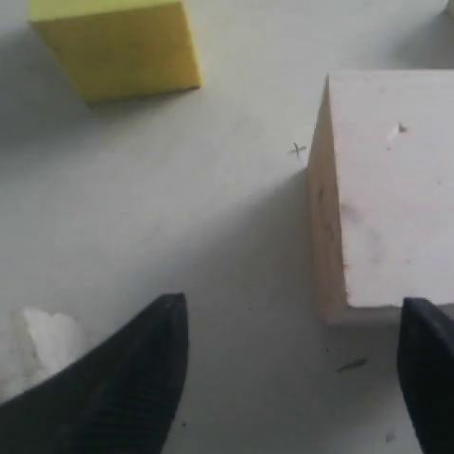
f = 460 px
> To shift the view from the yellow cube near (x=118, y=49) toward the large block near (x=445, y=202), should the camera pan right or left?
right
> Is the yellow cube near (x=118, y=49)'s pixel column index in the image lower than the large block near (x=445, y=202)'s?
yes
